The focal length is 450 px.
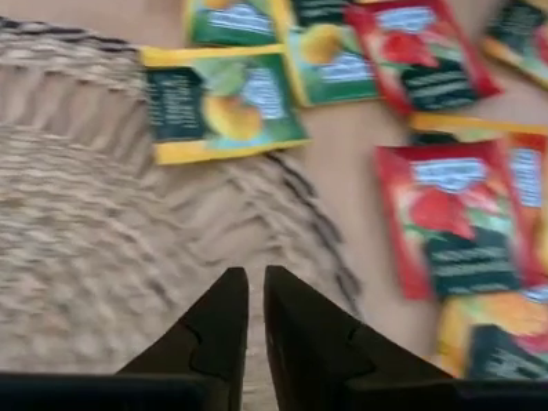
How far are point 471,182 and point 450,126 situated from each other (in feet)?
0.116

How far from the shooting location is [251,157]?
21.9 centimetres

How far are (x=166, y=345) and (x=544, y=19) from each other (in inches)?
11.91

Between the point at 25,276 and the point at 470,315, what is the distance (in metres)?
0.194

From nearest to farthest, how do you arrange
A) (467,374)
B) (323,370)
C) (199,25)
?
(323,370)
(467,374)
(199,25)

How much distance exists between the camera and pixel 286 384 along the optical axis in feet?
0.291

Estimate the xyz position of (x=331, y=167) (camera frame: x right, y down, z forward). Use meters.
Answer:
(0.028, -0.019, 0.227)

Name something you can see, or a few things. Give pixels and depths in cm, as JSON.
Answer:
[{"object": "yellow sachet", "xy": [224, 104], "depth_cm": 22.4}]

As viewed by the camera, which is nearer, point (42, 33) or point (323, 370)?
point (323, 370)

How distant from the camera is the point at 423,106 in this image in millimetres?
245

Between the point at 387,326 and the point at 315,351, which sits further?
the point at 387,326

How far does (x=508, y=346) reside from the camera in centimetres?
20.2

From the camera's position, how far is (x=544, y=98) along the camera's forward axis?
0.265 metres

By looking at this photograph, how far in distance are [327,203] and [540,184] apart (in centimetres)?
10.7

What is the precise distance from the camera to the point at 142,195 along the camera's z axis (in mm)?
202

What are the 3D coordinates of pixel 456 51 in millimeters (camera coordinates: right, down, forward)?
(99, -85, 263)

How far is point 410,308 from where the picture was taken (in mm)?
208

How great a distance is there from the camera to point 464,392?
3.8 cm
